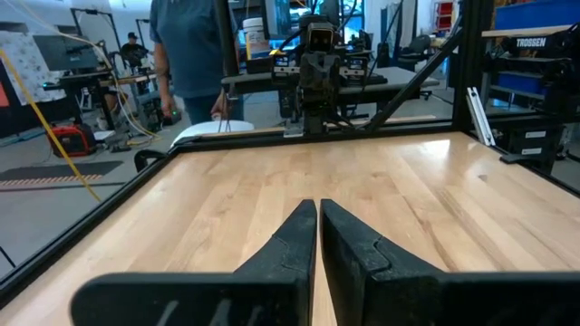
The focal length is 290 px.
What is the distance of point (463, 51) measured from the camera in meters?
0.658

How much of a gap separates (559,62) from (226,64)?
0.989m

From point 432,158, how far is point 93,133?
176.80 inches

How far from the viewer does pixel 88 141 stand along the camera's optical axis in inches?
149.30

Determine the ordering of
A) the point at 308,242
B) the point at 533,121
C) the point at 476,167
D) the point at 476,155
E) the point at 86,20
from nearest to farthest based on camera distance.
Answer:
the point at 308,242 < the point at 476,167 < the point at 476,155 < the point at 533,121 < the point at 86,20

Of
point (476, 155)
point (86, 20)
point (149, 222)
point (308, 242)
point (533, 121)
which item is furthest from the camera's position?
point (86, 20)

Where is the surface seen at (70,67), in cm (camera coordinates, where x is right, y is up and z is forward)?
(-277.9, 123.6, 363.3)

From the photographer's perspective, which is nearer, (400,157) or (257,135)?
(400,157)

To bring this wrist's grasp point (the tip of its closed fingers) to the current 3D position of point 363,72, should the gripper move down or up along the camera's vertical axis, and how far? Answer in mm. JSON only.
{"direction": "up", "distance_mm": 201}

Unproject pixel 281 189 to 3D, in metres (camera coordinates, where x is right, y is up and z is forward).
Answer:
(-0.019, -0.042, 0.521)

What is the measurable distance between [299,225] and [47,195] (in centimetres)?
357.6

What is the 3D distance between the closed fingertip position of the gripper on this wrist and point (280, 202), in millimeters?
373

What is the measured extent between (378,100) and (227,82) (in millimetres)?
557

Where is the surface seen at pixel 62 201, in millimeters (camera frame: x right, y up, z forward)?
(-2072, -318, 2613)

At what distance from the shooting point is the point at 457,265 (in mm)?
312

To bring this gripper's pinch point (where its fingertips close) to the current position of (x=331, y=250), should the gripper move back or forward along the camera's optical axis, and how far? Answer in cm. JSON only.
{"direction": "back", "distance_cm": 2.0}

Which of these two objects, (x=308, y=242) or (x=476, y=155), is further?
(x=476, y=155)

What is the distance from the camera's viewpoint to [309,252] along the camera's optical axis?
0.068 m

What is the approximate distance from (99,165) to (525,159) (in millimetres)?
3969

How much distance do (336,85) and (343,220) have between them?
1.638 feet

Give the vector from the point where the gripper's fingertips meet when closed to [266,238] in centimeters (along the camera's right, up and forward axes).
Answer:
(-4.4, -7.8, 28.3)

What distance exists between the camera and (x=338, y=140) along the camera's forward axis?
746mm

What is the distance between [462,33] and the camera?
64.6 centimetres

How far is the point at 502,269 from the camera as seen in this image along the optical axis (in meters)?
0.300

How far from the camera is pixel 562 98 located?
691 mm

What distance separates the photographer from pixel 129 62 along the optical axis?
4174 mm

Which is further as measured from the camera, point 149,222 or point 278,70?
point 278,70
